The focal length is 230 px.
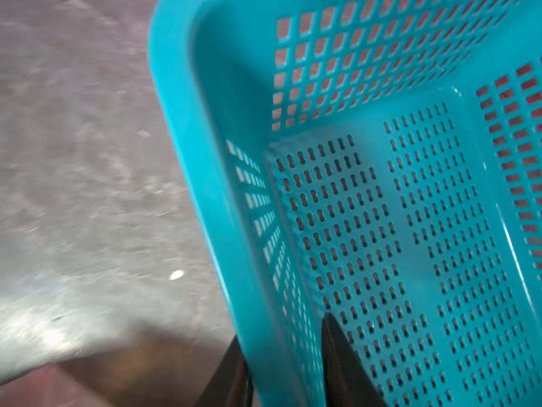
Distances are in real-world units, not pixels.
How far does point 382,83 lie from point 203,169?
0.147 metres

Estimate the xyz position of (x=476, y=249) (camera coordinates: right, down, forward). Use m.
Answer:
(0.175, 0.037, 0.182)

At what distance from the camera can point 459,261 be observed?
17.9 centimetres

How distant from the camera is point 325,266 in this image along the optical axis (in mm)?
167

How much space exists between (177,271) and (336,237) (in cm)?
11.7

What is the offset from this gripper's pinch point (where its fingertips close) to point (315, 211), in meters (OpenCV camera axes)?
(0.028, -0.043, 0.072)

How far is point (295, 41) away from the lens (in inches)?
3.84

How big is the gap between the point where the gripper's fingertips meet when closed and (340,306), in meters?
0.088

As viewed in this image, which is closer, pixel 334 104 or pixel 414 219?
pixel 334 104

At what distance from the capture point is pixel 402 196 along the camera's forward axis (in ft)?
0.576

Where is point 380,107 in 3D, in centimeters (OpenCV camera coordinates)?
(8.8, -7.2, 17.5)

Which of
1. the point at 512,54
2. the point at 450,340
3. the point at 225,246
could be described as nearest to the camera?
the point at 225,246

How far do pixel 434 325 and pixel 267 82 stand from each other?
0.207m

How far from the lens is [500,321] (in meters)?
0.183

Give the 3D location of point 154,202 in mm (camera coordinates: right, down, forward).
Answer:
(-83, -1, 169)

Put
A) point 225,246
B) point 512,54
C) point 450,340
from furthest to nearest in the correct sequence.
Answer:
point 450,340 > point 512,54 > point 225,246

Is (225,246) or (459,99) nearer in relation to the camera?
(225,246)

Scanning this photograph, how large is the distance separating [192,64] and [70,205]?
151 millimetres

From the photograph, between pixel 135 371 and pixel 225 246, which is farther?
pixel 135 371

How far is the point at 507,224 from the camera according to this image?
7.12 inches

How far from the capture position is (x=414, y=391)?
0.171m

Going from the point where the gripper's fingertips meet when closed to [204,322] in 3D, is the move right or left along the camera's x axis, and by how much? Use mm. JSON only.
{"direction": "left", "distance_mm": 52}

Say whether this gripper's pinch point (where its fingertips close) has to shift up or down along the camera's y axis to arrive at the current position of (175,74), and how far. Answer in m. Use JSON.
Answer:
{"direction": "up", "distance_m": 0.084}

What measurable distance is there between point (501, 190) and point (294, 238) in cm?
18.0

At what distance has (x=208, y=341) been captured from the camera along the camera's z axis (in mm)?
169

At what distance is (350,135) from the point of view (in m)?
0.172
